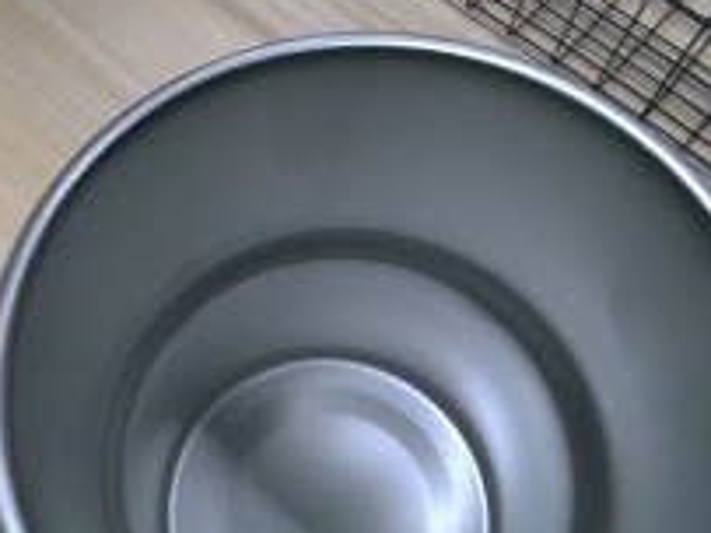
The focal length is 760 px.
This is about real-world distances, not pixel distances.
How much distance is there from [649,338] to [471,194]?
2.6 cm

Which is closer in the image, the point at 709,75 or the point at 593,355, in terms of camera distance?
the point at 593,355

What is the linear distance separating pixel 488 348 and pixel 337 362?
26 mm

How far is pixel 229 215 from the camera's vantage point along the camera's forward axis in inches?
3.67

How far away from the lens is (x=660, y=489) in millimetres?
85

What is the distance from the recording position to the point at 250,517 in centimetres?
11.6

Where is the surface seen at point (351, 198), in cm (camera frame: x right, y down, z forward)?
(-0.1, -0.8, 9.7)

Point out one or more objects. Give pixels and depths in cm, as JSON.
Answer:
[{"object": "cup", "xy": [359, 422], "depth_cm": 12.5}]

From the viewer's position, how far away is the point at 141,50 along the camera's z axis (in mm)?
194

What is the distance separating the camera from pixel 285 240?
0.331 feet

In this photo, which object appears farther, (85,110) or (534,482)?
(85,110)

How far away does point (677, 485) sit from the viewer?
0.270 feet

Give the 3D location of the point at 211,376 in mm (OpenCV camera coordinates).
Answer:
(-22, 17, 115)

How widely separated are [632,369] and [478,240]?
0.024 metres

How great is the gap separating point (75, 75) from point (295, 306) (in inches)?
4.34

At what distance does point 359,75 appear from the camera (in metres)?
0.082

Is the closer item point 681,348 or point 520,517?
point 681,348

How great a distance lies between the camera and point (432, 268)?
0.106 meters
